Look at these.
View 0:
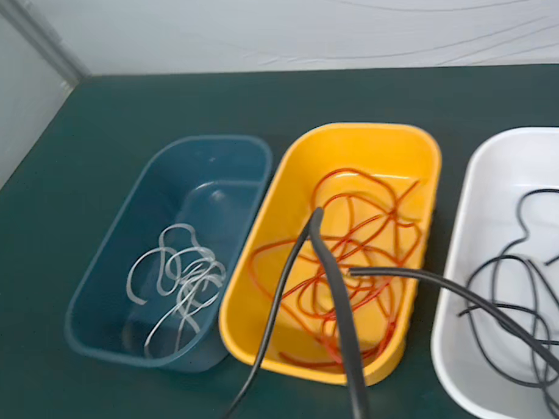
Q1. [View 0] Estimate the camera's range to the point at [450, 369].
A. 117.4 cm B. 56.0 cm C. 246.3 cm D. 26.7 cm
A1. D. 26.7 cm

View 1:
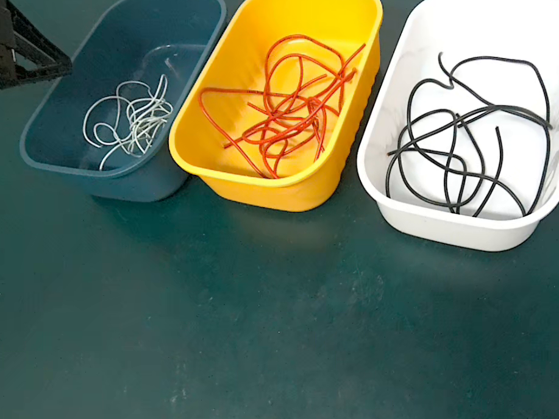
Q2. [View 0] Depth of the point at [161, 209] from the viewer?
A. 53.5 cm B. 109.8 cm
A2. A. 53.5 cm

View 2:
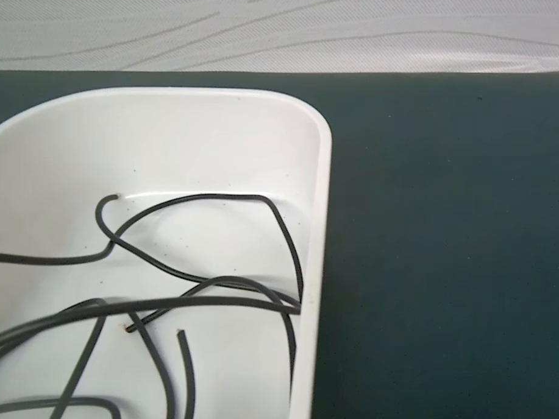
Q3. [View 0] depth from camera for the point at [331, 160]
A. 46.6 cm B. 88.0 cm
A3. A. 46.6 cm

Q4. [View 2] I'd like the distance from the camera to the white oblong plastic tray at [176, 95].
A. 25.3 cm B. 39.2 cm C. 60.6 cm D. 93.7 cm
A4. A. 25.3 cm

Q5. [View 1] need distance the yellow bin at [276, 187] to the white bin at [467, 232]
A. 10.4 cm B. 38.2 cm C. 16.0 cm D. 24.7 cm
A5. C. 16.0 cm

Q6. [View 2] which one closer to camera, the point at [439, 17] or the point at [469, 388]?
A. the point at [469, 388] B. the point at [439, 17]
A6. A. the point at [469, 388]

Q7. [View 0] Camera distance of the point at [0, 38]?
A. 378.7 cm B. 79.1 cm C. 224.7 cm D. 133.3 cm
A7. B. 79.1 cm

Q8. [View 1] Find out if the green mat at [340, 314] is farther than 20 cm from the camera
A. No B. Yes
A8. B. Yes

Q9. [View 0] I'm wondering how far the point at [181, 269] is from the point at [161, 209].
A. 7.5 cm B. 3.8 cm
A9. A. 7.5 cm

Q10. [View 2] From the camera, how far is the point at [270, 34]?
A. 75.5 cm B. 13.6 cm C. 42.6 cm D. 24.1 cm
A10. C. 42.6 cm

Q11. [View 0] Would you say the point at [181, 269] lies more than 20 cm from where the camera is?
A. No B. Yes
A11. B. Yes

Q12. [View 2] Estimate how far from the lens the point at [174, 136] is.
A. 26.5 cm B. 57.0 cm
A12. A. 26.5 cm

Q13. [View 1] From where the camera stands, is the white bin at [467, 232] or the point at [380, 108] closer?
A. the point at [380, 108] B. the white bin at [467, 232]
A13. B. the white bin at [467, 232]

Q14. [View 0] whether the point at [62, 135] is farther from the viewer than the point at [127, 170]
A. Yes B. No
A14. A. Yes

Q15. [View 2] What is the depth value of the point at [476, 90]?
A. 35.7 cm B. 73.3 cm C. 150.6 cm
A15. A. 35.7 cm

